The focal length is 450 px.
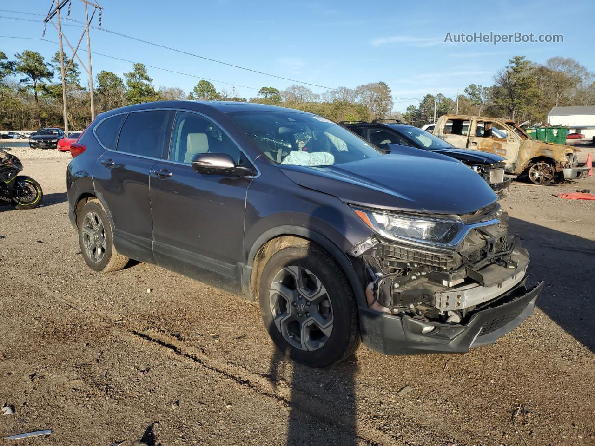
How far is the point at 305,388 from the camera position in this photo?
9.62ft

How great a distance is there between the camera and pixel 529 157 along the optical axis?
43.4 feet

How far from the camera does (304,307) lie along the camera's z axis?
3.07 m

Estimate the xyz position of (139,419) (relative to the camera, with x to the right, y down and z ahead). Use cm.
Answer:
(-92, 115, 263)

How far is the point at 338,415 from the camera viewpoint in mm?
2676

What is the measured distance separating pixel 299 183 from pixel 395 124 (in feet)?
27.4

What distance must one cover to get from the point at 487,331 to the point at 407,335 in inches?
22.9

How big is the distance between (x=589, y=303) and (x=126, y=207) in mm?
4536

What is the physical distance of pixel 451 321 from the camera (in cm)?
271

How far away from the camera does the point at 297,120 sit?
420 centimetres

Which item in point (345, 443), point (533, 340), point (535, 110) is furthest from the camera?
point (535, 110)

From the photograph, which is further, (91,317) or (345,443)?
(91,317)

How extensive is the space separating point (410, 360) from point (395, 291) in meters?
1.00

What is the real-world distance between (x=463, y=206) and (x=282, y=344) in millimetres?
1581

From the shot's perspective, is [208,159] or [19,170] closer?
[208,159]

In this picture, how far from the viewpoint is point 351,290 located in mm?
2811

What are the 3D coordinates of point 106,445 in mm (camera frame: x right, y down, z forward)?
(-1024, 1191, 2414)

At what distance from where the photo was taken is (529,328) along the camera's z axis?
3.81 metres

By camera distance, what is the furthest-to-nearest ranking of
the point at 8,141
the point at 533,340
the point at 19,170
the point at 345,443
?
the point at 8,141, the point at 19,170, the point at 533,340, the point at 345,443

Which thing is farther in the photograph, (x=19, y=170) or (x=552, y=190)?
(x=552, y=190)

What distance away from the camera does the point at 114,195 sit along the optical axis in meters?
4.54

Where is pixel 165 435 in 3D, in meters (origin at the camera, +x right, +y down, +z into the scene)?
(-0.73, 1.17, 2.50)

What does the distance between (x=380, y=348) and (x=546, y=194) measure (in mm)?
10441
